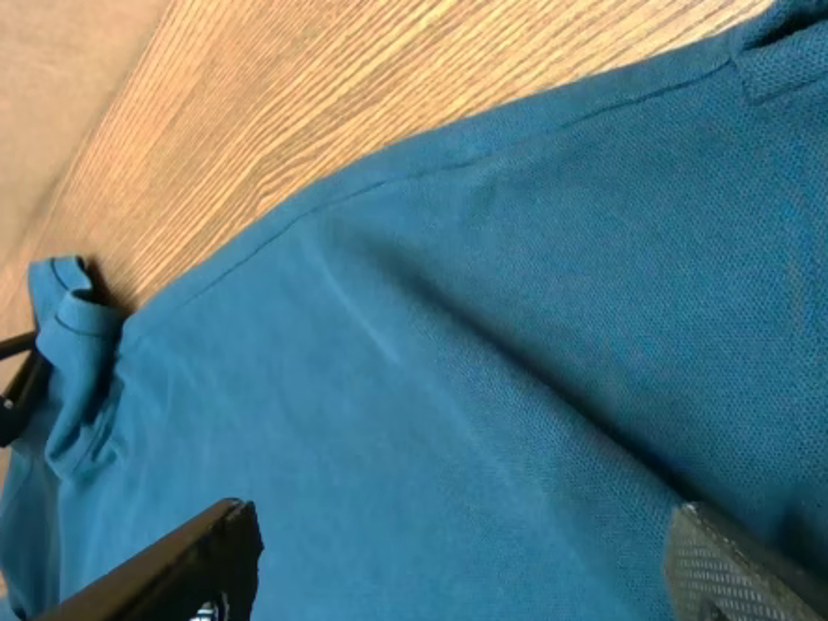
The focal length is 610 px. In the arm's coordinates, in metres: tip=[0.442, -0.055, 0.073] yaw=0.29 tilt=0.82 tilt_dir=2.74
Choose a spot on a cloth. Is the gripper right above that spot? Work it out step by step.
Cloth: at (592, 316)
Spot straight below the gripper: (637, 466)
Gap right in the picture: about -0.019 m
Gap up in the picture: about 0.038 m
Picture right, in the arm's axes = (cos(yaw), sin(yaw)) = (cos(0.29), sin(0.29)) = (0.958, 0.286)
Picture up, in the arm's axes = (-sin(yaw), cos(yaw)) = (-0.286, 0.958)
Move = gap right * picture right + gap up * picture up = -0.019 * (0.958, 0.286) + 0.038 * (-0.286, 0.958) = (-0.029, 0.031) m
New position = tip + move = (0.442, -0.055) + (-0.029, 0.031) = (0.413, -0.024) m
Distance to move = sqrt((-0.029)^2 + 0.031^2) = 0.042 m
Lined up (within 0.02 m)? 0.042 >= 0.02, so no
